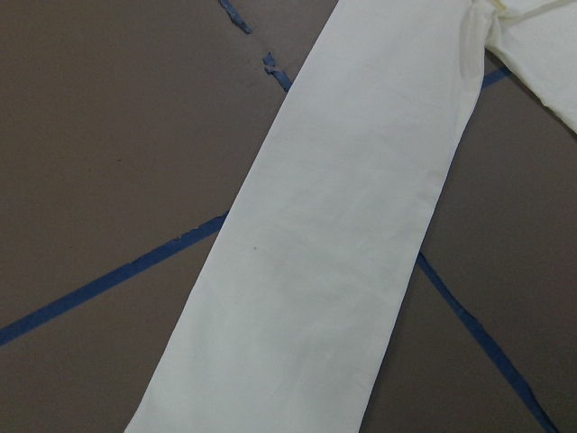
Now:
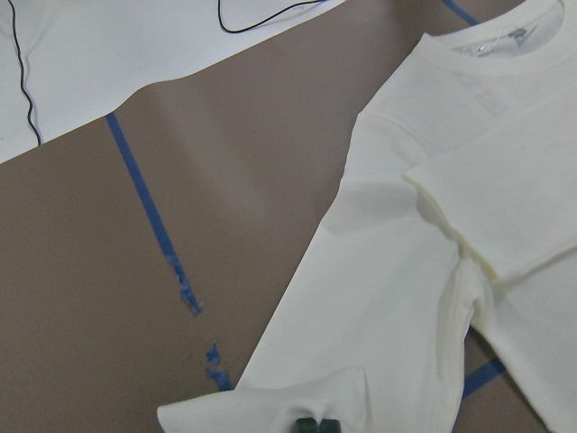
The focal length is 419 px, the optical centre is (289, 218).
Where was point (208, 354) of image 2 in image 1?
[265, 59]
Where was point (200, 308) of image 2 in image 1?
[251, 28]
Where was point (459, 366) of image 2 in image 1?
[477, 68]
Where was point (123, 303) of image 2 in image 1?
[174, 22]
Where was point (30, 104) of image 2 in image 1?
out of view
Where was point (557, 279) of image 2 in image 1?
[548, 16]
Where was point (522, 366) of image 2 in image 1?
[524, 69]
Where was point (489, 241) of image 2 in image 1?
out of view
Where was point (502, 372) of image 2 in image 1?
[509, 75]
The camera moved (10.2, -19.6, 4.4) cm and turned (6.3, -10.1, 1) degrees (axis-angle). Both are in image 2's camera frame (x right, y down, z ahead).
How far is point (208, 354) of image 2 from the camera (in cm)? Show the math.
In image 1: (265, 59)
Lens distortion: small
Without the rotation = (265, 59) rotated by (-6.3, 10.1, -1) degrees = (336, 109)
Parallax in y = 109 - 354 = -245 px
Pixels from centre = 109 - 218 = -109 px
Depth = (focal length * move down - pixels from centre * move ahead) / parallax = (419 * (-19.6) - (-109) * 4.4) / (-245) = (-8212.4 - (-479.6)) / (-245) = -7732.8 / (-245) = 31.6 cm
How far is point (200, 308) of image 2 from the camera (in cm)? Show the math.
In image 1: (251, 28)
Lens distortion: small
Without the rotation = (251, 28) rotated by (-6.3, 10.1, -1) degrees = (322, 81)
Parallax in y = 81 - 308 = -227 px
Pixels from centre = 81 - 218 = -137 px
Depth = (focal length * move down - pixels from centre * move ahead) / parallax = (419 * (-19.6) - (-137) * 4.4) / (-227) = (-8212.4 - (-602.8)) / (-227) = -7609.6 / (-227) = 33.5 cm
